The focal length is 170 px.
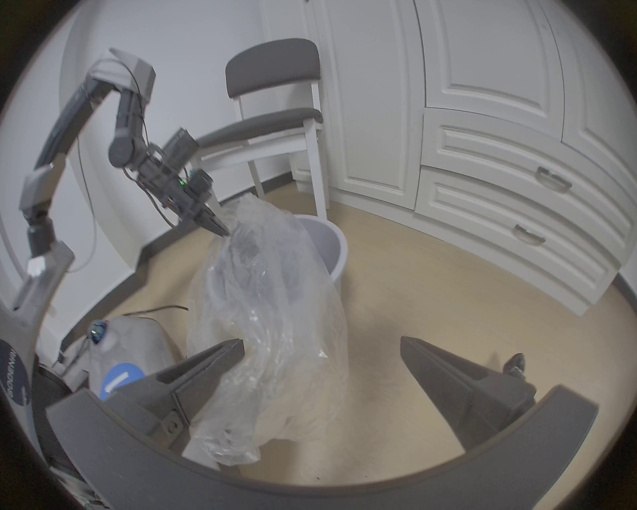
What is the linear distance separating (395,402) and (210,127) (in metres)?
1.384

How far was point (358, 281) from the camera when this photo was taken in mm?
496

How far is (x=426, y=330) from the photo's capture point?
13.72 inches

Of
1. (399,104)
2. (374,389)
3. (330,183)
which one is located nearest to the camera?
(374,389)

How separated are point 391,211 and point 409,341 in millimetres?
698

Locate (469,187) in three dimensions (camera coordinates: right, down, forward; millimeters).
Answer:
(455, -205, 393)

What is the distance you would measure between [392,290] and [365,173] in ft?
1.616

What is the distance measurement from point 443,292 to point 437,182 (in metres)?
0.346

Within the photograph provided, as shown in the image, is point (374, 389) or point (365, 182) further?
point (365, 182)

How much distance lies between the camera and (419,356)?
2.79 inches

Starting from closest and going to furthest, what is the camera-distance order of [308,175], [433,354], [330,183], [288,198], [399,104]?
[433,354]
[399,104]
[330,183]
[308,175]
[288,198]

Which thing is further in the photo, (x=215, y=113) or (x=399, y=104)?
(x=215, y=113)

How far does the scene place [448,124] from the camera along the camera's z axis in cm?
33.3

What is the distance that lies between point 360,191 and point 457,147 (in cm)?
44.1

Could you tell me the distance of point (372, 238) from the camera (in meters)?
0.640

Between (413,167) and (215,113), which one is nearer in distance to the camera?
(413,167)

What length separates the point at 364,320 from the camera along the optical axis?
1.319 ft

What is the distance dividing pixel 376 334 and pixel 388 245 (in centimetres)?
34.2

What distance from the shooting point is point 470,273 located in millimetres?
438

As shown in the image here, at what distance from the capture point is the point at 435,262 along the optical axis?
50.2cm

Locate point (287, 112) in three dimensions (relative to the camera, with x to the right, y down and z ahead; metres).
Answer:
(-0.067, -0.309, 0.303)

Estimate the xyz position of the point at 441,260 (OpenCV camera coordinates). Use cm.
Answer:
(41.0, 1.6, 50.2)

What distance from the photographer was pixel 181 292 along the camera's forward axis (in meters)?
0.565
